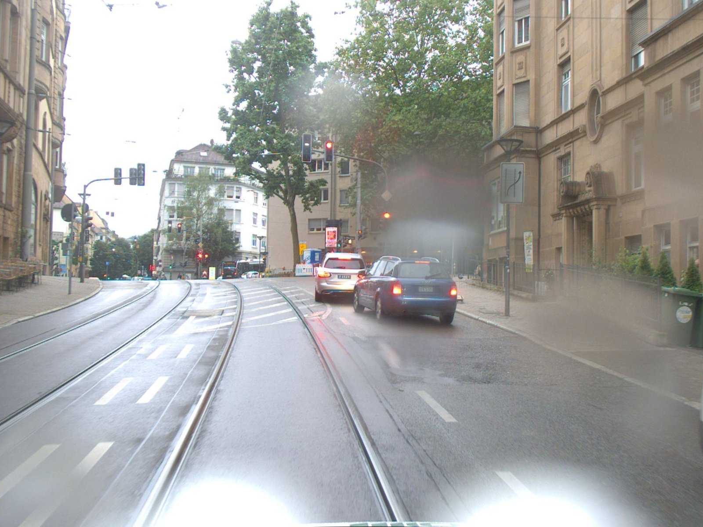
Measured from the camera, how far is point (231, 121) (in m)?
65.2

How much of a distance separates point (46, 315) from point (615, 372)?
1360cm

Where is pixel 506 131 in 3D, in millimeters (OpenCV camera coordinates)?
(6330, -5128, 28803)

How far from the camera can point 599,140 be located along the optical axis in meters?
22.7

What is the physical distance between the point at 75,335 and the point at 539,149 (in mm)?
19789

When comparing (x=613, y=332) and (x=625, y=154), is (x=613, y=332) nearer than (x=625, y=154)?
Yes

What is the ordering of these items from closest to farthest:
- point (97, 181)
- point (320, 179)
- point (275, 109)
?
point (97, 181), point (275, 109), point (320, 179)

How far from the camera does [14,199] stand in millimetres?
27979

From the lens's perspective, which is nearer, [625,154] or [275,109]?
[625,154]

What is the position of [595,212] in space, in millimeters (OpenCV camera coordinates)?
(7463, -1479, 21530)

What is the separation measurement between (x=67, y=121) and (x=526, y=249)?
35.0 metres

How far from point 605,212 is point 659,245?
416cm

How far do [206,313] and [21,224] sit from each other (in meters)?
15.6

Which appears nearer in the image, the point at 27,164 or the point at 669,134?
the point at 669,134

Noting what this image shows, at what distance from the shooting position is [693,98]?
642 inches

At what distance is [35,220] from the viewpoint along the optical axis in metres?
34.1

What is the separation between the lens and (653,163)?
17.6 m

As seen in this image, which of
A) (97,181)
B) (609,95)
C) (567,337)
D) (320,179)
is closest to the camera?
(567,337)

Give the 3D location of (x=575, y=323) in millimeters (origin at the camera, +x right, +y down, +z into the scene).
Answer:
(5161, 1312, 16256)

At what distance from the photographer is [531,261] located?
2655cm

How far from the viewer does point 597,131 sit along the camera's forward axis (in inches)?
913

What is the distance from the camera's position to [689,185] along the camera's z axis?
1609 centimetres

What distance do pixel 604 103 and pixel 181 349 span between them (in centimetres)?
1663
